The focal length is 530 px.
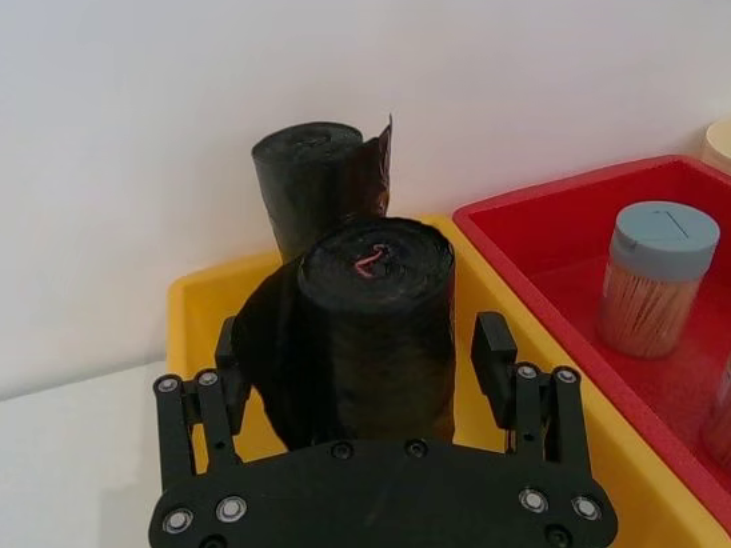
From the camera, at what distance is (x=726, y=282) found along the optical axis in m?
0.395

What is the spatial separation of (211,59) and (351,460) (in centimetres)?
26.3

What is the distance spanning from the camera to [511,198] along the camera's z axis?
1.341ft

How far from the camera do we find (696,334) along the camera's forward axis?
35.9cm

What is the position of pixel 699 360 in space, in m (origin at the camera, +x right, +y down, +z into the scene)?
(0.217, 0.056, 0.341)

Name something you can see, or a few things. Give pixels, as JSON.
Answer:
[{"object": "garbage bag", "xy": [378, 290]}]

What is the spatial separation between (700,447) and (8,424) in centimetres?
42.7

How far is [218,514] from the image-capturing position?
0.106 meters

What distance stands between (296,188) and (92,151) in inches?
5.79

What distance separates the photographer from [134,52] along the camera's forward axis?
0.285m

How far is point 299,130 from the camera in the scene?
0.257 m

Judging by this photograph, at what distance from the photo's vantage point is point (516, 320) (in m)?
0.273

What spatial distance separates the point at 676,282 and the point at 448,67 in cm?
19.6

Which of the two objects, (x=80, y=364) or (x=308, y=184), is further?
(x=80, y=364)

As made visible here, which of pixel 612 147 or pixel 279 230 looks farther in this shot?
pixel 612 147

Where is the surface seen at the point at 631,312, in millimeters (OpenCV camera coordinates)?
(164, 24, 326)

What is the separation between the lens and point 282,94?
327 millimetres

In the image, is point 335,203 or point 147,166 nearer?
point 335,203
